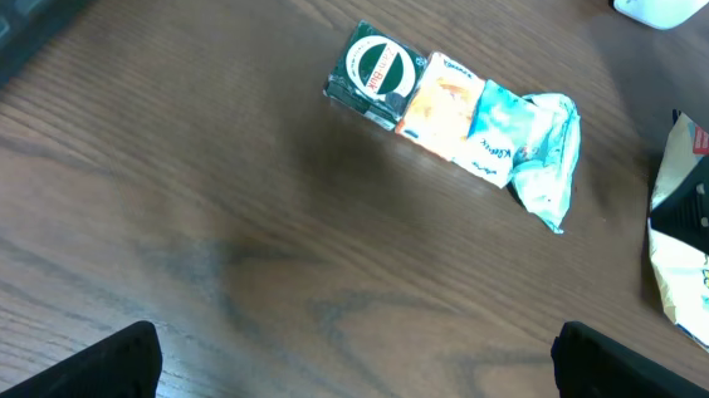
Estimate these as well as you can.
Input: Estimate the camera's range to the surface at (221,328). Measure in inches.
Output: 10.0
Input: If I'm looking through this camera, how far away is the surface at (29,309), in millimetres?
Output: 229
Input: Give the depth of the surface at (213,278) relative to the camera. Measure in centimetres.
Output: 26.1
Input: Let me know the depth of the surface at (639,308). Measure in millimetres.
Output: 350
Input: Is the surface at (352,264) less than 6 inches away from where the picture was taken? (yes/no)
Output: no
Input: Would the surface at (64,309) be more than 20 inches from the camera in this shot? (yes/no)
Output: no
